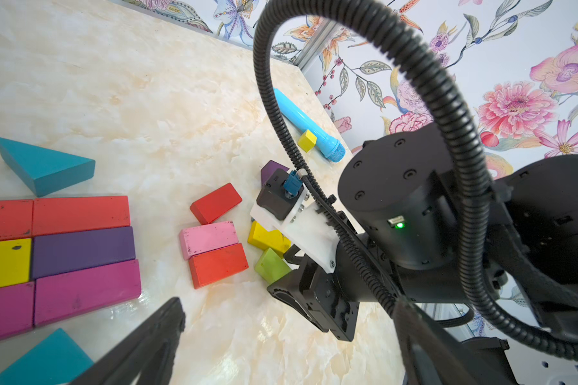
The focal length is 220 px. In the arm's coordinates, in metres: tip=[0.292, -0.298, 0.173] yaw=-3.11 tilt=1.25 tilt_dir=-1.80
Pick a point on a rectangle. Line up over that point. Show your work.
Rectangle: at (73, 293)
Going straight down, the gripper lands at: (178, 345)
Offset right in the picture ≈ -0.086 m
Offset up in the picture ≈ 0.023 m
Picture right, in the arm's axes = (cos(yaw), sin(yaw)) = (cos(-3.11), sin(-3.11)) = (-1.000, -0.032)
Picture up, in the arm's axes = (-sin(yaw), cos(yaw)) = (0.032, -1.000)
Move = offset right * picture right + offset up * picture up = -0.086 * (-1.000, -0.032) + 0.023 * (0.032, -1.000) = (0.087, -0.020) m
Goal = tip + move = (0.292, -0.298) + (0.087, -0.020) = (0.379, -0.318) m
Length of the move = sqrt(0.087^2 + (-0.020)^2) = 0.089 m
Lined up before moving (within 0.02 m)? 0.089 >= 0.02, so no
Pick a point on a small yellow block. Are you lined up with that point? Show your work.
Small yellow block: at (262, 238)
Going straight down, the gripper lands at: (178, 345)
Offset right in the picture ≈ 0.067 m
Offset up in the picture ≈ 0.113 m
Picture right, in the arm's axes = (cos(yaw), sin(yaw)) = (cos(-3.11), sin(-3.11)) = (-1.000, -0.032)
Picture up, in the arm's axes = (-sin(yaw), cos(yaw)) = (0.032, -1.000)
Move = offset right * picture right + offset up * picture up = 0.067 * (-1.000, -0.032) + 0.113 * (0.032, -1.000) = (-0.063, -0.115) m
Goal = tip + move = (0.292, -0.298) + (-0.063, -0.115) = (0.229, -0.413) m
Length of the move = sqrt((-0.063)^2 + (-0.115)^2) = 0.131 m
Lined up (within 0.02 m)? 0.131 >= 0.02, so no
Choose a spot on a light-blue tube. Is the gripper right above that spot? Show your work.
Light-blue tube: at (332, 150)
Going straight down, the gripper lands at: (178, 345)
Offset right in the picture ≈ 0.218 m
Offset up in the picture ≈ 0.360 m
Picture right, in the arm's axes = (cos(yaw), sin(yaw)) = (cos(-3.11), sin(-3.11)) = (-1.000, -0.032)
Picture up, in the arm's axes = (-sin(yaw), cos(yaw)) = (0.032, -1.000)
Move = offset right * picture right + offset up * picture up = 0.218 * (-1.000, -0.032) + 0.360 * (0.032, -1.000) = (-0.206, -0.367) m
Goal = tip + move = (0.292, -0.298) + (-0.206, -0.367) = (0.086, -0.665) m
Length of the move = sqrt((-0.206)^2 + (-0.367)^2) = 0.421 m
Lined up (within 0.02 m)? 0.421 >= 0.02, so no
